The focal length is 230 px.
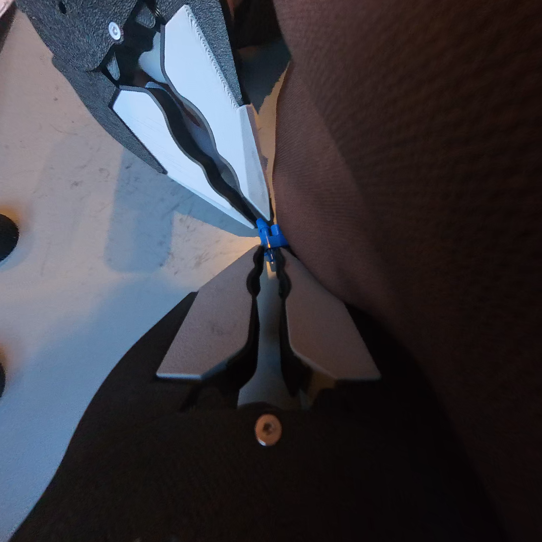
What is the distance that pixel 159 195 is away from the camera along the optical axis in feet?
0.574

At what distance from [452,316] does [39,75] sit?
349 millimetres

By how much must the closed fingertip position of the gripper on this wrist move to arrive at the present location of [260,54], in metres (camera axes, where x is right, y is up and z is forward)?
(-0.009, 0.184, 0.056)

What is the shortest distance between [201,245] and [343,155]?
0.411ft

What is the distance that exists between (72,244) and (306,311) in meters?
0.181

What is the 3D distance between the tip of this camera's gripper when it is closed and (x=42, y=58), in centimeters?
28.8

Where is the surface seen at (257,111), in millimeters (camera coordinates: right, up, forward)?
(-12, 135, 192)

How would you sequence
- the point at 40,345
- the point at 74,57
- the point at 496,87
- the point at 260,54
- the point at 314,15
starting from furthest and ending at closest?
the point at 260,54, the point at 40,345, the point at 74,57, the point at 314,15, the point at 496,87

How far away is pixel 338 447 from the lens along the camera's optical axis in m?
0.047

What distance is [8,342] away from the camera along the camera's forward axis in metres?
0.149

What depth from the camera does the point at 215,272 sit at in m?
0.159

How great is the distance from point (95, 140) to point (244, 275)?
19.2 cm

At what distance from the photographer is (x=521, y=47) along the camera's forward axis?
2.5 centimetres

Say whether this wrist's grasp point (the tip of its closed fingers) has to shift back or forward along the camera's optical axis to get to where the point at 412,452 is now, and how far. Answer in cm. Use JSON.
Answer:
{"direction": "back", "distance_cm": 10.6}

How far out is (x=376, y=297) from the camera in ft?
0.231

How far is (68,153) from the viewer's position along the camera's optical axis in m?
0.185

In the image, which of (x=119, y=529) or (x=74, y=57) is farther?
(x=74, y=57)

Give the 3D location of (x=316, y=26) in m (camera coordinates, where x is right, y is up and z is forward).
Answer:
(0.010, 0.051, 0.048)

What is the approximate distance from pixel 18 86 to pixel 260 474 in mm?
344

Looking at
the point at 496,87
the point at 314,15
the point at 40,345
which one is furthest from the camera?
the point at 40,345

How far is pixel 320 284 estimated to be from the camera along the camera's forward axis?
10.0cm

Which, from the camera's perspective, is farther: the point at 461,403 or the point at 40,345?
the point at 40,345

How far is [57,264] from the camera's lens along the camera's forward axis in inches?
6.39

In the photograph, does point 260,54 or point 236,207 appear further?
point 260,54

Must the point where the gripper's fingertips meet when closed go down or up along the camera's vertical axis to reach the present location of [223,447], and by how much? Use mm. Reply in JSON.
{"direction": "down", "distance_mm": 52}

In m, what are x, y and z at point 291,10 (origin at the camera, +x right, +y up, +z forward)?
(0.006, 0.070, 0.062)

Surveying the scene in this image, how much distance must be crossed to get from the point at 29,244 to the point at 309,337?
0.214 metres
